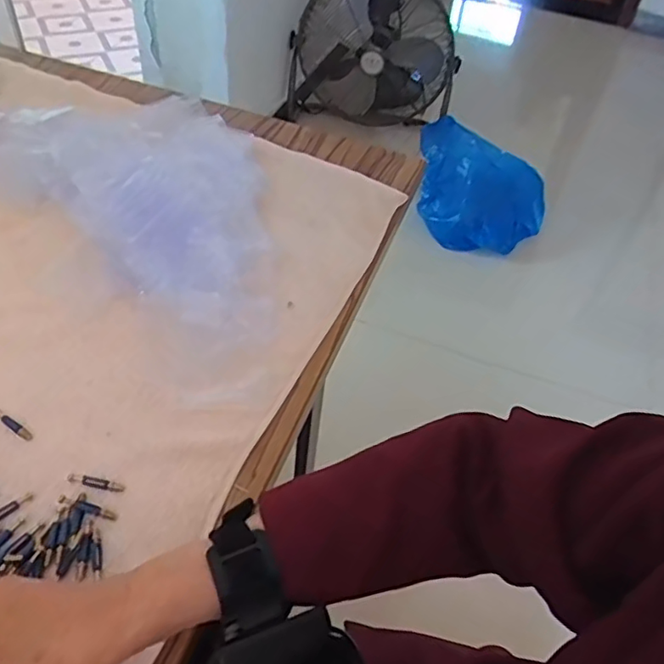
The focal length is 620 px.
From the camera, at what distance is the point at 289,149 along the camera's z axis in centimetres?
72.5

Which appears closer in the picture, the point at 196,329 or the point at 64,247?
the point at 196,329

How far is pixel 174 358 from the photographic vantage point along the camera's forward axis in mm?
512

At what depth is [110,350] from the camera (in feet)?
1.704

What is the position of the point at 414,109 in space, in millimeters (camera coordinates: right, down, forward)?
(282, -757, 2115)

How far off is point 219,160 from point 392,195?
188 mm

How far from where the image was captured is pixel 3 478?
440mm

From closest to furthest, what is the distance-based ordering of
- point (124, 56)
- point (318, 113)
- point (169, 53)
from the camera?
point (169, 53) → point (318, 113) → point (124, 56)

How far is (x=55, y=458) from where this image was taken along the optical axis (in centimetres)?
45.4

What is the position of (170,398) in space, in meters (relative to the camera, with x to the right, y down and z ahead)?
(-0.128, 0.053, 0.492)

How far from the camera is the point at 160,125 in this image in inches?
27.14

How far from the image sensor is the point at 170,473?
0.453 metres

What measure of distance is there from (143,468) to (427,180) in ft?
4.873

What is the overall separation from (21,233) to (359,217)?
0.334 m

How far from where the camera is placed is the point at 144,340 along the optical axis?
52.4 centimetres

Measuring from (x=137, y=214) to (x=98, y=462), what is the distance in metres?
0.215

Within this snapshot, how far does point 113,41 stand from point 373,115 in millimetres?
1124

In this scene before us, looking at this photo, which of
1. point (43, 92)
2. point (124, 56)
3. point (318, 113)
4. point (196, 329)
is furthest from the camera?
point (124, 56)

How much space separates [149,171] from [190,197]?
42mm

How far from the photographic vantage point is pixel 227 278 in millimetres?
556

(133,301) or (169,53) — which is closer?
(133,301)

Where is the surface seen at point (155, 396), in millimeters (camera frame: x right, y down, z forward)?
(-140, 51, 492)

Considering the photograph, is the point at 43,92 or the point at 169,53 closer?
the point at 43,92
